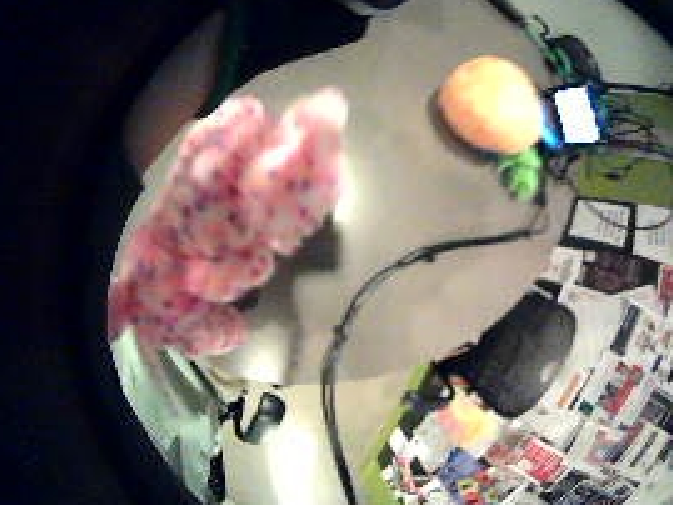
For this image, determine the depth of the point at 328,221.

approx. 16.4 cm

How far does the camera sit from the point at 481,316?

approx. 20.1 cm

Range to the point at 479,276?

approx. 19.3 cm

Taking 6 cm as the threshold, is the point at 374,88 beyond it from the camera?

yes

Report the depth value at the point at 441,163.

approx. 16.8 cm

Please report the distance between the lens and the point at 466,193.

approx. 17.7 cm

